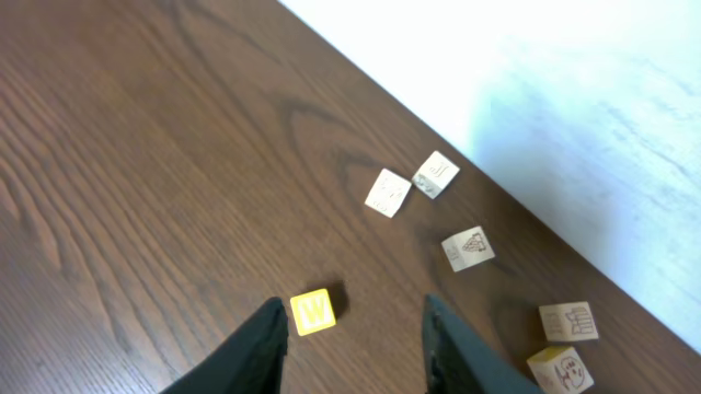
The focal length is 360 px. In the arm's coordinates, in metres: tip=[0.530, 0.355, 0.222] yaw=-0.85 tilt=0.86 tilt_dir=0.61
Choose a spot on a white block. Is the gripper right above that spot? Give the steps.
White block: pixel (390, 187)
Going straight down, the gripper lands at: (315, 345)
Gap right in the picture ≈ 0.062 m
Gap up in the picture ≈ 0.134 m
Picture right, in the arm's axes = (cos(yaw), sin(yaw)) = (cos(-0.85), sin(-0.85)) = (0.660, -0.751)
Picture up, in the arm's axes = (-sin(yaw), cos(yaw)) = (0.751, 0.660)
Move = gap right · picture right + gap up · picture up = 0.062 · (0.660, -0.751) + 0.134 · (0.751, 0.660) = (0.142, 0.042) m
Goal = tip + move = (0.530, 0.355) + (0.142, 0.042) = (0.672, 0.397) m
Length of the move = √(0.142² + 0.042²) = 0.148 m
Lined up (within 0.02 m)? 0.148 ≥ 0.02, so no
